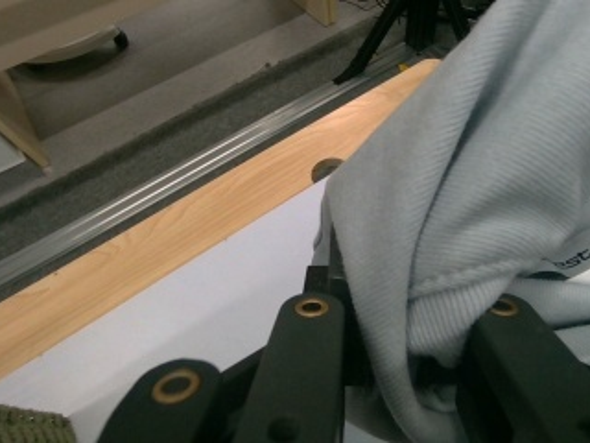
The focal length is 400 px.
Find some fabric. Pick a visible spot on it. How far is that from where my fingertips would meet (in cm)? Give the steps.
Where the fingertips would meet: at (373, 248), depth ≈ 11.4 cm
Fabric: at (458, 196), depth ≈ 6.8 cm
Forward = object depth - fingertip depth = 6.8 - 11.4 = -4.6 cm
Right of the fingertips ≈ 1.1 cm
Down from the fingertips ≈ -1.2 cm
Distance = √(forward² + right² + down²) = √((-4.6)² + 1.1² + (-1.2)²) = 4.9 cm
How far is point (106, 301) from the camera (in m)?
0.420
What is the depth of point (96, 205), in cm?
122.4
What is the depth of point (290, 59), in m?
1.521
